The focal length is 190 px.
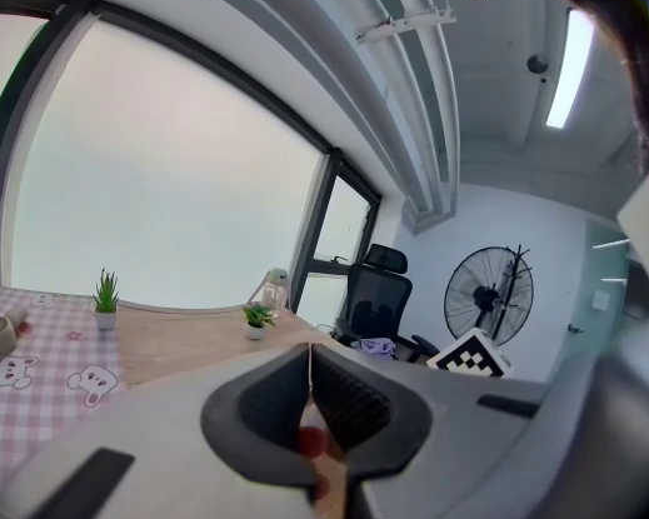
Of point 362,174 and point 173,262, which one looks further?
point 362,174

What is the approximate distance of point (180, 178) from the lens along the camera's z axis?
651 mm

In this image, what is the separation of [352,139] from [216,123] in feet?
2.676

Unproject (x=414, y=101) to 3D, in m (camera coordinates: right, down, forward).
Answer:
(0.538, -0.898, 0.839)

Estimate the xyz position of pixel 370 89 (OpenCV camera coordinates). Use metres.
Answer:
(0.293, -0.999, 0.867)

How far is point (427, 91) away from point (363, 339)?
2627mm

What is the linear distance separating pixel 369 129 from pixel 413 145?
465mm

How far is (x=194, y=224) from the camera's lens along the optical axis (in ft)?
2.486

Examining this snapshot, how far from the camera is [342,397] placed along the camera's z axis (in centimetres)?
8.0

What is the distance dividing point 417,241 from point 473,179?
1.291m

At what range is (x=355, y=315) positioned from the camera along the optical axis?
1311 millimetres

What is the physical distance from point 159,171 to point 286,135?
756 millimetres

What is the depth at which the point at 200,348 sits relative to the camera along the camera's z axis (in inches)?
14.97

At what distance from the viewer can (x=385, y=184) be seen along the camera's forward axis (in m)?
1.681

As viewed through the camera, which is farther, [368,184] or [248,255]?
[368,184]

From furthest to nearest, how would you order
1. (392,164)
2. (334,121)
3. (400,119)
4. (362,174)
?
(362,174) > (392,164) > (400,119) > (334,121)

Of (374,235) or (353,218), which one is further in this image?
(374,235)

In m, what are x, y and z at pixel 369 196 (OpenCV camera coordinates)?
(0.464, -0.635, 1.848)

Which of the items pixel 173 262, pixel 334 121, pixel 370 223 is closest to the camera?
pixel 173 262

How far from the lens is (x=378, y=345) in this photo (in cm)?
120.3

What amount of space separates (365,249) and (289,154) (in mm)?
1318

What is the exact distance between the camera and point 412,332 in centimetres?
256.5

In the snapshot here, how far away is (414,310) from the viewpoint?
8.487 ft
